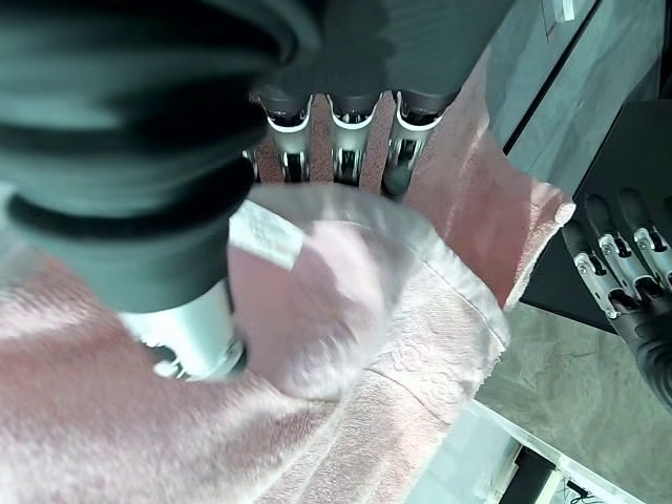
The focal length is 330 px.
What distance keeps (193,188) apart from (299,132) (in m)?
0.085

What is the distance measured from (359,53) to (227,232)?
5.6 cm

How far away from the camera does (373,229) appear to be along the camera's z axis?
0.146 m

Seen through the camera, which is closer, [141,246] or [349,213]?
[141,246]

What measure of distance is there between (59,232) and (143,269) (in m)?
0.015

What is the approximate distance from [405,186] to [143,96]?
0.134 metres

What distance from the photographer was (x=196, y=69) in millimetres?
49

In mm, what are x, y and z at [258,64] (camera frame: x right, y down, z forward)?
(-11, -36, 58)

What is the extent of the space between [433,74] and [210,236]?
0.246 ft

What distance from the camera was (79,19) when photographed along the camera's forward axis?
4.3cm

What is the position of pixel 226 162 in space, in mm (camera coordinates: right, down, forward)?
(-18, -21, 65)

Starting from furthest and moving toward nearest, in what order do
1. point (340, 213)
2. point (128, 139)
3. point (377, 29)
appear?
point (340, 213) → point (377, 29) → point (128, 139)

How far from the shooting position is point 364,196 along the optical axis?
0.144m

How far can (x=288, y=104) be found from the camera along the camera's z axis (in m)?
0.095

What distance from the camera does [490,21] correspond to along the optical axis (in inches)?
3.17

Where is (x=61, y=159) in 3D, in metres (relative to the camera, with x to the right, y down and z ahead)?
(-0.038, -0.016, 0.049)

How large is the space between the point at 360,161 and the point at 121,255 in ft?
0.362

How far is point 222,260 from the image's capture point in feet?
0.266

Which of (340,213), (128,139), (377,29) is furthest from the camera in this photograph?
(340,213)

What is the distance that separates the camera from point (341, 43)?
7.9cm

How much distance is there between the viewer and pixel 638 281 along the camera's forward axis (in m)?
0.230
